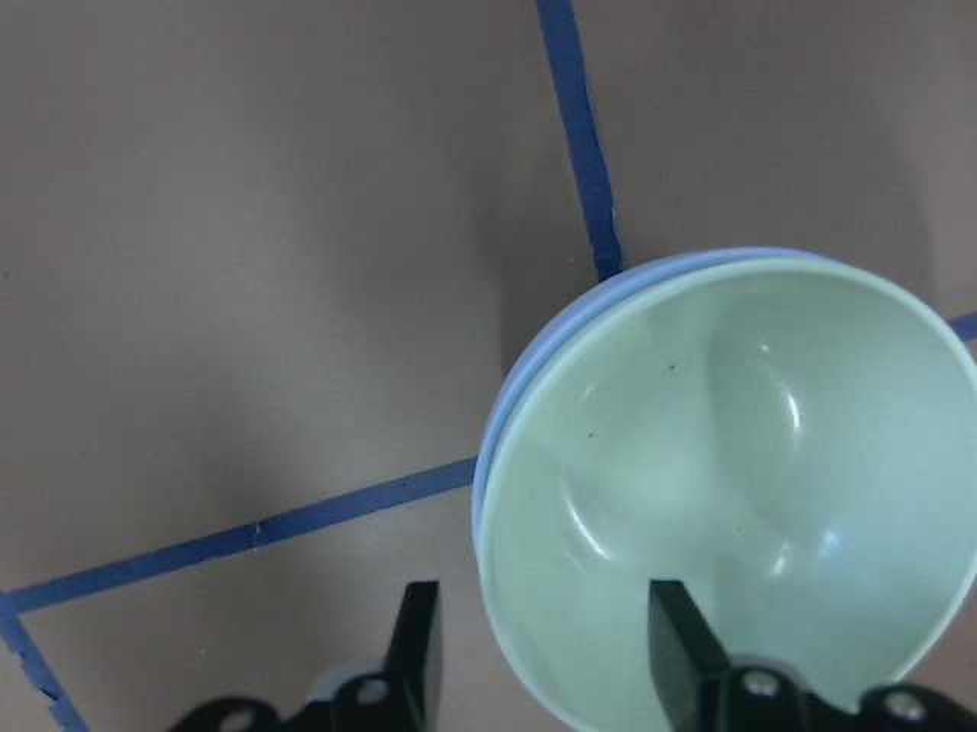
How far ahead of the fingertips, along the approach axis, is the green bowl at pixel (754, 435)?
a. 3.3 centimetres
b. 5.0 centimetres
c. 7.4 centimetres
c. 7.4 centimetres
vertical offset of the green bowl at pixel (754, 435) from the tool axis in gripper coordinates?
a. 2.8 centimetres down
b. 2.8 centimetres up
b. 2.8 centimetres up
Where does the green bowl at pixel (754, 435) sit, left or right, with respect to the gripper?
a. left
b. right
b. right
